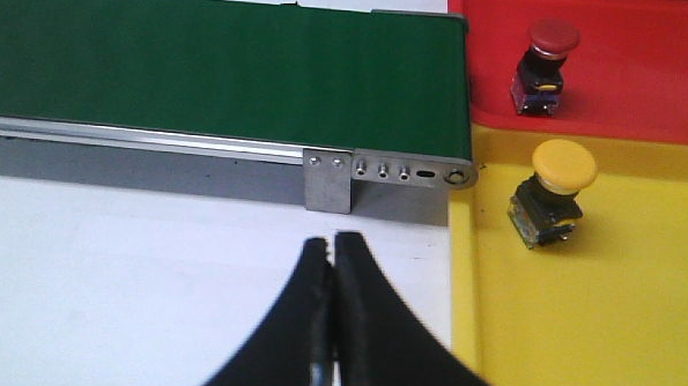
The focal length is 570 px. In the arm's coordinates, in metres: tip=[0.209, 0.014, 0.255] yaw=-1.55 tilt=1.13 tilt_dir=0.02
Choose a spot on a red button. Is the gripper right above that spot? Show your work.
Red button: at (556, 36)
Where the gripper would land: below the picture
Error right in the picture ≈ 0.164 m
Error up in the picture ≈ 0.289 m
Picture right, in the arm's axes = (cos(yaw), sin(yaw)) = (cos(-1.55), sin(-1.55)) = (0.021, -1.000)
Picture up, in the arm's axes = (-sin(yaw), cos(yaw)) = (1.000, 0.021)
Move = error right × picture right + error up × picture up = 0.164 × (0.021, -1.000) + 0.289 × (1.000, 0.021) = (0.292, -0.158) m
Goal = tip + move = (0.209, 0.014) + (0.292, -0.158) = (0.501, -0.144) m
Length of the move = √(0.292² + (-0.158)²) = 0.332 m
Lined up (within 0.02 m)? 0.332 ≥ 0.02, so no
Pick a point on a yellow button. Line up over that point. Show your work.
Yellow button: at (564, 163)
Where the gripper would land: below the picture
Error right in the picture ≈ 0.136 m
Error up in the picture ≈ 0.167 m
Picture right, in the arm's axes = (cos(yaw), sin(yaw)) = (cos(-1.55), sin(-1.55)) = (0.021, -1.000)
Picture up, in the arm's axes = (-sin(yaw), cos(yaw)) = (1.000, 0.021)
Move = error right × picture right + error up × picture up = 0.136 × (0.021, -1.000) + 0.167 × (1.000, 0.021) = (0.170, -0.132) m
Goal = tip + move = (0.209, 0.014) + (0.170, -0.132) = (0.379, -0.118) m
Length of the move = √(0.170² + (-0.132)²) = 0.215 m
Lined up already (within 0.02 m)? 0.215 ≥ 0.02, so no
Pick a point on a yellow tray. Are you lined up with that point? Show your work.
Yellow tray: at (584, 323)
Where the gripper would land: below the picture
Error right in the picture ≈ 0.147 m
Error up in the picture ≈ 0.102 m
Picture right, in the arm's axes = (cos(yaw), sin(yaw)) = (cos(-1.55), sin(-1.55)) = (0.021, -1.000)
Picture up, in the arm's axes = (-sin(yaw), cos(yaw)) = (1.000, 0.021)
Move = error right × picture right + error up × picture up = 0.147 × (0.021, -1.000) + 0.102 × (1.000, 0.021) = (0.105, -0.145) m
Goal = tip + move = (0.209, 0.014) + (0.105, -0.145) = (0.314, -0.131) m
Length of the move = √(0.105² + (-0.145)²) = 0.179 m
Lined up (within 0.02 m)? 0.179 ≥ 0.02, so no
